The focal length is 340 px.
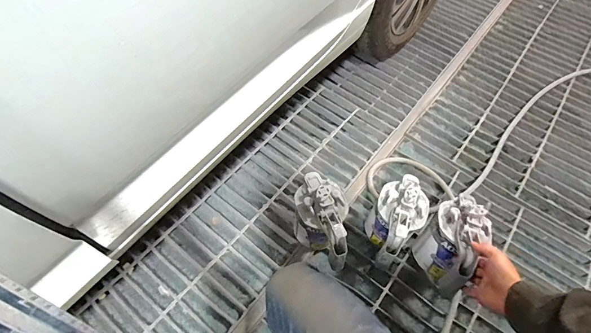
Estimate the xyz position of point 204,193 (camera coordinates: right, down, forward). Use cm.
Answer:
(-24.3, 7.1, 91.4)

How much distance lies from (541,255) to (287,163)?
705 mm

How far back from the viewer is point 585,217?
92.1cm

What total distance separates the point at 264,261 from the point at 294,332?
0.260m

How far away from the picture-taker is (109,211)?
465mm

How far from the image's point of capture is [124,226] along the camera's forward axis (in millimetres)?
493

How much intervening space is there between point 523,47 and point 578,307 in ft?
3.888

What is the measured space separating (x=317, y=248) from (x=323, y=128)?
1.283ft

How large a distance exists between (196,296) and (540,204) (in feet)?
3.091

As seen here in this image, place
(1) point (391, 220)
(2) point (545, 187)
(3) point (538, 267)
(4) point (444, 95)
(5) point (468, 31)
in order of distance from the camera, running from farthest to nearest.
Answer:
(5) point (468, 31) → (4) point (444, 95) → (2) point (545, 187) → (3) point (538, 267) → (1) point (391, 220)

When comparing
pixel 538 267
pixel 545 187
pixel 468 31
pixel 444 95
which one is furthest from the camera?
pixel 468 31

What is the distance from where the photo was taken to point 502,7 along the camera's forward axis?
4.594 feet

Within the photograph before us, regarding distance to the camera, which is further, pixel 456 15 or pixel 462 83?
pixel 456 15

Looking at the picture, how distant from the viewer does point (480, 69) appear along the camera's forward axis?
1219 millimetres

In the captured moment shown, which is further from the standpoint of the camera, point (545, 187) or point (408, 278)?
point (545, 187)

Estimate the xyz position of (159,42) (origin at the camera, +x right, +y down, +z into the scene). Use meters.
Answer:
(-0.306, -0.279, 0.772)

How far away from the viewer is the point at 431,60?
1.240 meters

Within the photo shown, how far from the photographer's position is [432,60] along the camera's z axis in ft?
4.057

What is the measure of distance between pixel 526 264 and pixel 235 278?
72.9cm

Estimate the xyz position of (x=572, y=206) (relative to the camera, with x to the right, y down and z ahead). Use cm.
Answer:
(75.7, 10.9, 93.8)

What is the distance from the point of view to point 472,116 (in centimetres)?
109.7

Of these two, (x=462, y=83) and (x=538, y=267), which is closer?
(x=538, y=267)

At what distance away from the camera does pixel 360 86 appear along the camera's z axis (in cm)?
116.2
